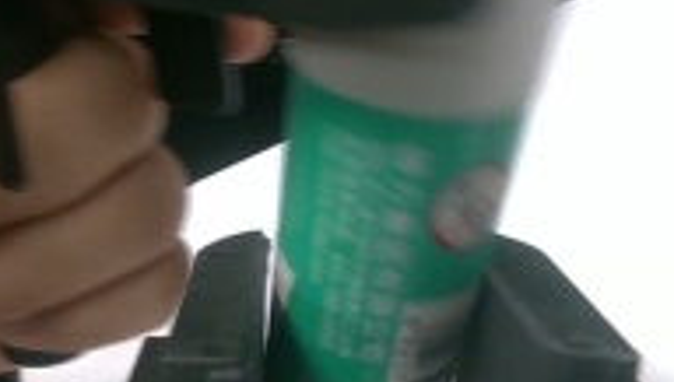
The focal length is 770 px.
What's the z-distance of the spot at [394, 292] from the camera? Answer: 3.1 in or so.
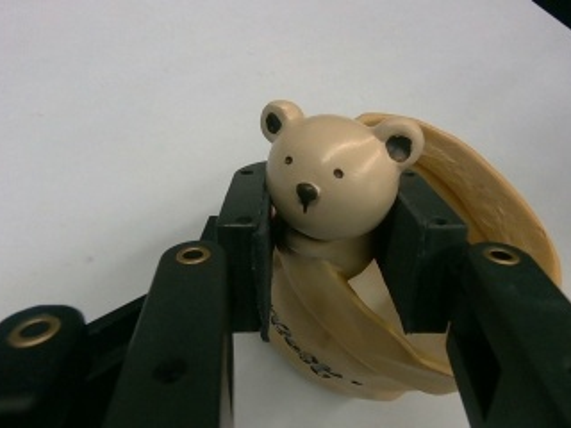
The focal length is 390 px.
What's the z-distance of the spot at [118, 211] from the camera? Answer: 6.7 in or so.
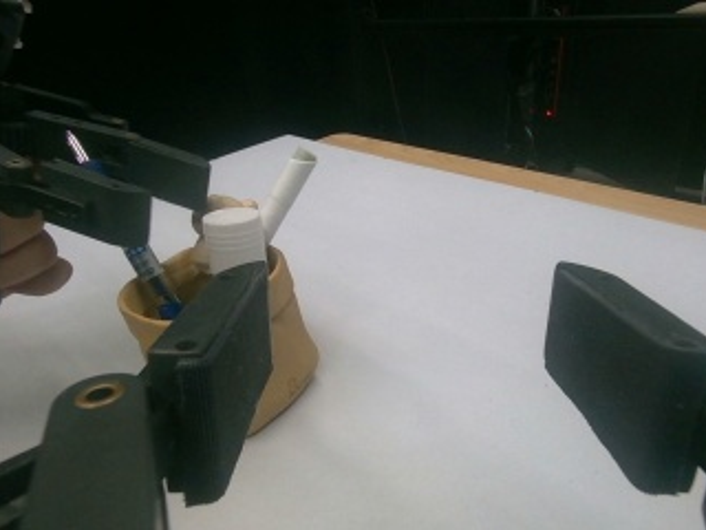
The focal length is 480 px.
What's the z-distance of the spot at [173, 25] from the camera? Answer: 46.5 in or so.
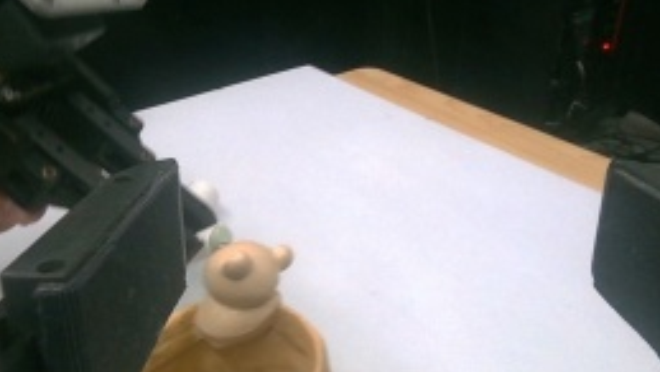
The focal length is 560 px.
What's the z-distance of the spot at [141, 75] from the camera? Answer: 48.3 in or so.
